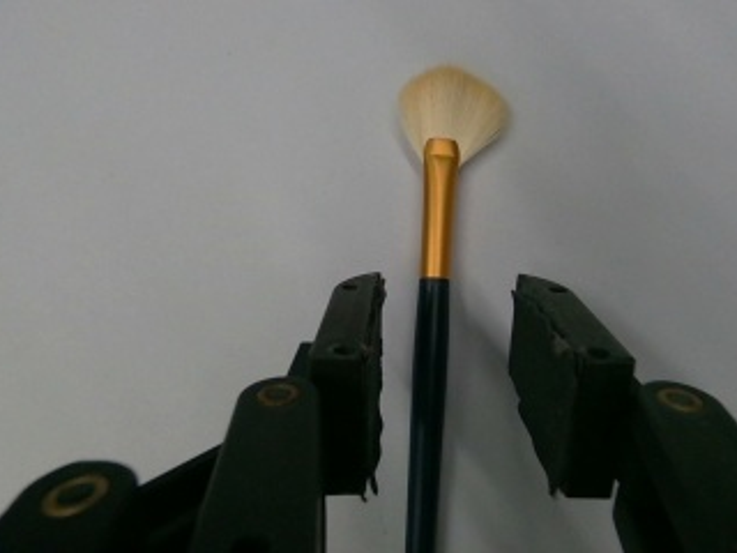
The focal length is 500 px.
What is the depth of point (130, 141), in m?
0.141
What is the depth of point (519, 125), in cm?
12.9
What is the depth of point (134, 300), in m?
0.133
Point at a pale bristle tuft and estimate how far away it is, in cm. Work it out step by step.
Position in the image: (454, 109)
Edges: (411, 141), (486, 85)
Apparent span = sqrt((486 - 411)^2 + (141 - 85)^2) = 94 px
Real span ≈ 2.4 cm
Distance from the camera = focal length * real span / apparent span = 500 * 2.4 / 94 = 12.8 cm
